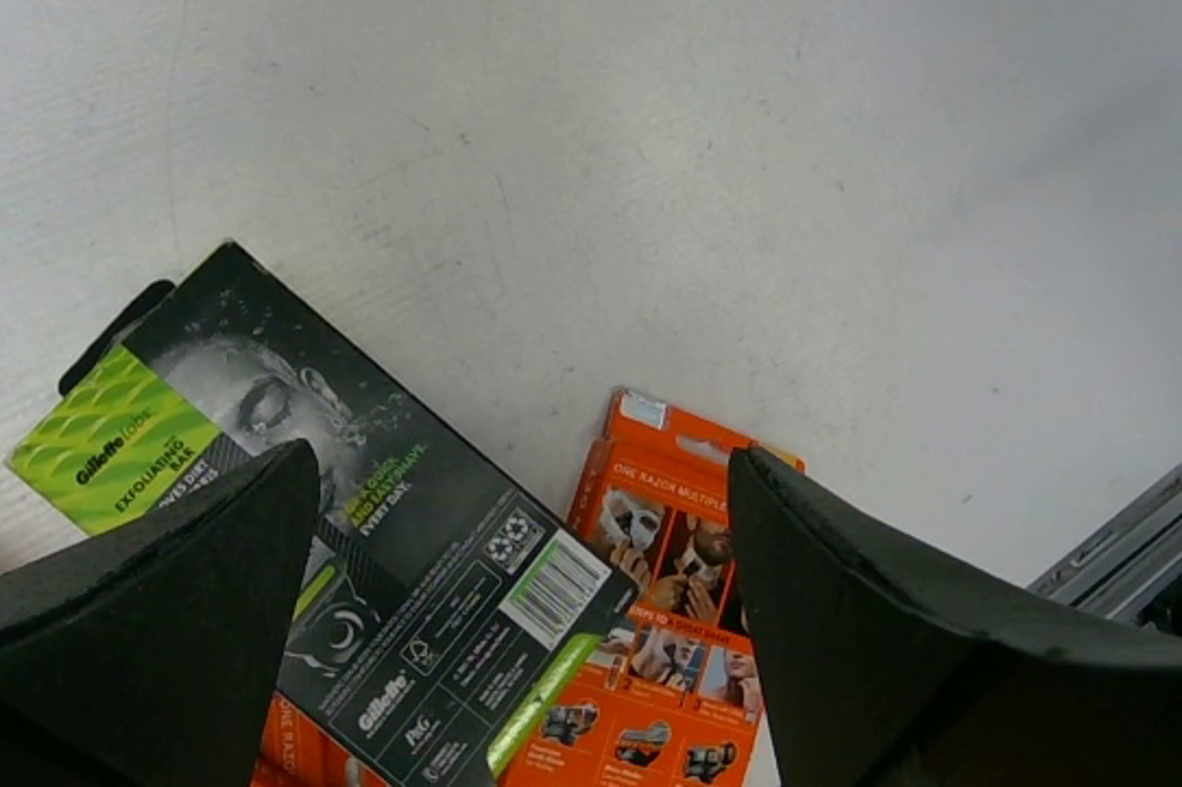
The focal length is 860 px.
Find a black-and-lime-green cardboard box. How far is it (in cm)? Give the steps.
Position in the image: (454, 602)
Edges: (113, 347), (542, 710)
Span in pixels = √((542 − 113)² + (710 − 347)²) = 562 px
Actual span ≈ 17.7 cm
Distance from the camera = focal length × actual span ÷ span in pixels = 860 × 17.7 ÷ 562 = 27.1 cm
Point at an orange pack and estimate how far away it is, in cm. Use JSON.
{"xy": [624, 785], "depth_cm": 33.1}
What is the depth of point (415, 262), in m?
0.353
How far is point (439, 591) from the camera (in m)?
0.271
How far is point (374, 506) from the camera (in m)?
0.273
